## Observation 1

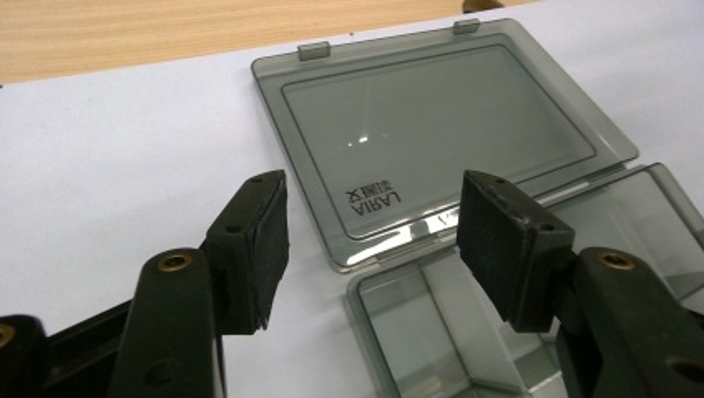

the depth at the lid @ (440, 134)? 22.6 cm
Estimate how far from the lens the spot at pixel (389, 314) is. 18.1 cm
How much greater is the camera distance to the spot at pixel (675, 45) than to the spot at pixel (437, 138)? 9.4 cm
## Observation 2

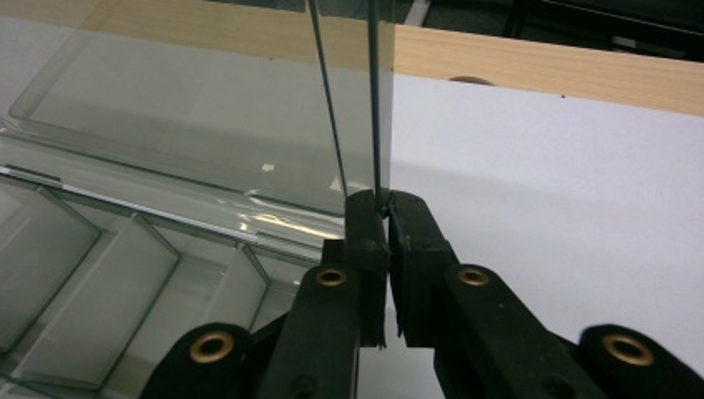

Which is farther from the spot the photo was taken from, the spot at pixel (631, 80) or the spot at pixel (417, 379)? The spot at pixel (631, 80)
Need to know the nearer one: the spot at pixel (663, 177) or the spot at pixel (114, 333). The spot at pixel (114, 333)
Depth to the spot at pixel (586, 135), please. 20.6 cm
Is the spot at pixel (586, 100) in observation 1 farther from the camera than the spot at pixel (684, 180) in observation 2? Yes
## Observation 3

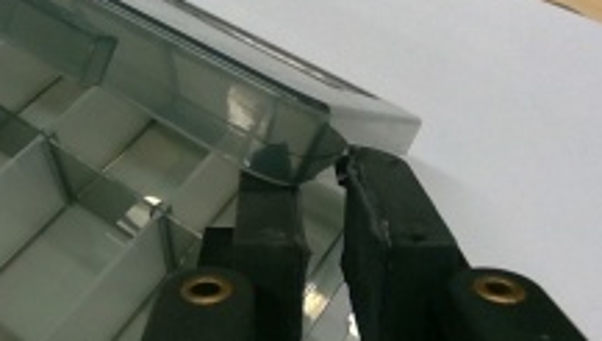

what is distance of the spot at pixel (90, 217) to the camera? 21.8 cm
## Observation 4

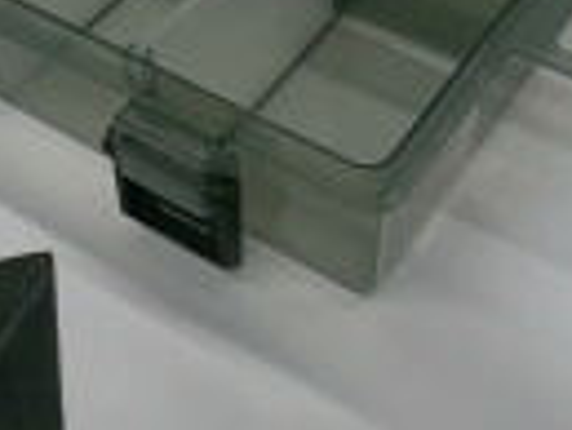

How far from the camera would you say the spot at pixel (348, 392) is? 17.5 cm
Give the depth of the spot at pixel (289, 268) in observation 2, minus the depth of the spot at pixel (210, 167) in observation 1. -3.5 cm
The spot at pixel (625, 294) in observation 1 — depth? 6.0 cm
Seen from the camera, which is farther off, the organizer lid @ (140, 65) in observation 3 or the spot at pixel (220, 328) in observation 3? The organizer lid @ (140, 65) in observation 3
